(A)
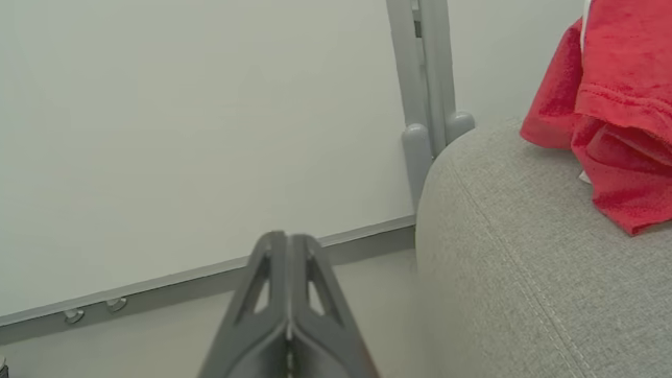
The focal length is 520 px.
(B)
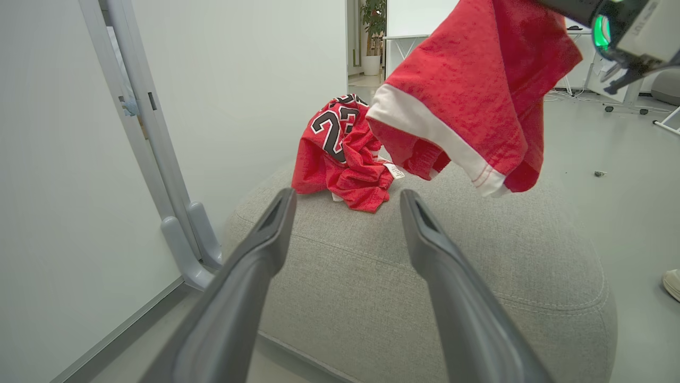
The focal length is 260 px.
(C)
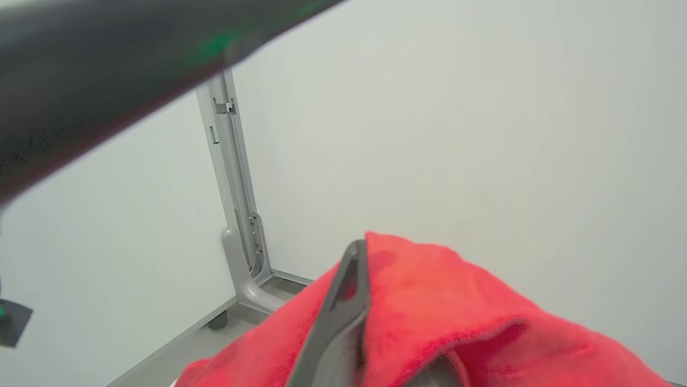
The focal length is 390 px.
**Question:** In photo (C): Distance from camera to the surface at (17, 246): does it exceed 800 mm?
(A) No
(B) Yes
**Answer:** (A) No

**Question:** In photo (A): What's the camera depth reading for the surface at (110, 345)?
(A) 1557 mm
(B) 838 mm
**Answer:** (B) 838 mm

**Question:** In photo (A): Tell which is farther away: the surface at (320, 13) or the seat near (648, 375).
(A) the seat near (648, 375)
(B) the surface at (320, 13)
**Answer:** (B) the surface at (320, 13)

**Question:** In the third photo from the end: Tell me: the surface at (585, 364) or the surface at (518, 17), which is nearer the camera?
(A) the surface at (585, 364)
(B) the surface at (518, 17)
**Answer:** (A) the surface at (585, 364)

